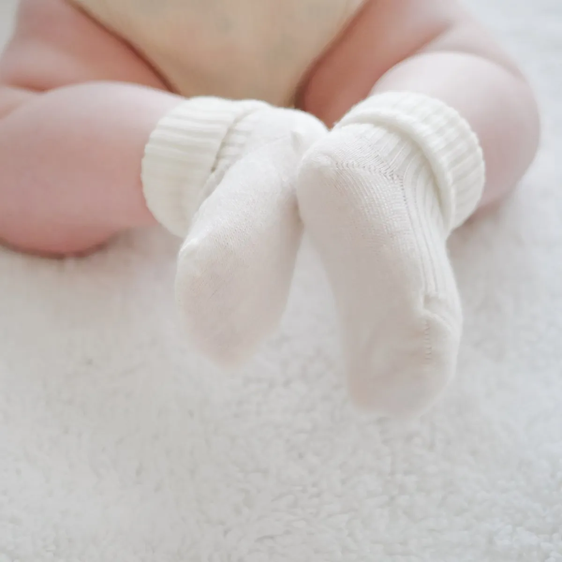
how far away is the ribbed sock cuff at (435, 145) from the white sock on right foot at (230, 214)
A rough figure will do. It's about 8 centimetres.
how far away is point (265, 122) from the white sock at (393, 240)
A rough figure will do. It's about 7 centimetres.
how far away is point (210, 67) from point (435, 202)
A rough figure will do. It's about 15 centimetres.
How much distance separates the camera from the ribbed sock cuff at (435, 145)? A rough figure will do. Its depth is about 33 centimetres.
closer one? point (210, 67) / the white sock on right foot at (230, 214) The white sock on right foot at (230, 214), I think.
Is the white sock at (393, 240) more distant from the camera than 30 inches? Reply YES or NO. NO
